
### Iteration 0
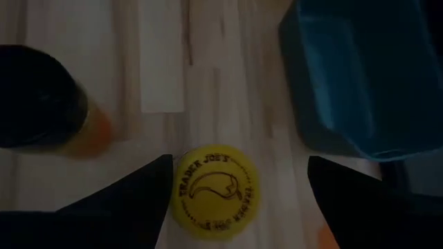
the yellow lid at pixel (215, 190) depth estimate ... 4in
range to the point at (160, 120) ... 9in
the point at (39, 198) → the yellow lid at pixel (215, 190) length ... 6in

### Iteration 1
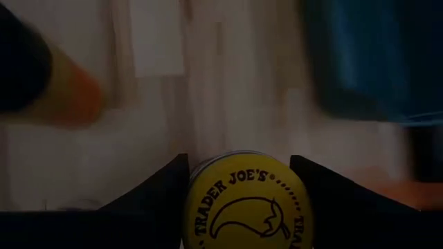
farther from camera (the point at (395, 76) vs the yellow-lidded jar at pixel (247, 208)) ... The point at (395, 76)
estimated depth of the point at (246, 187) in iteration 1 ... 3in
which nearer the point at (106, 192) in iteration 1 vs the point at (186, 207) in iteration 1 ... The point at (186, 207) in iteration 1
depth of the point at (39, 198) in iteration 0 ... 7in
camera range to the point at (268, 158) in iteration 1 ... 3in
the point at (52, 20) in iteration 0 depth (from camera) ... 8in
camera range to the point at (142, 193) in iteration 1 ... 3in
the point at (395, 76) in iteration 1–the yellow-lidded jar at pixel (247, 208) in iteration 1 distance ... 11in
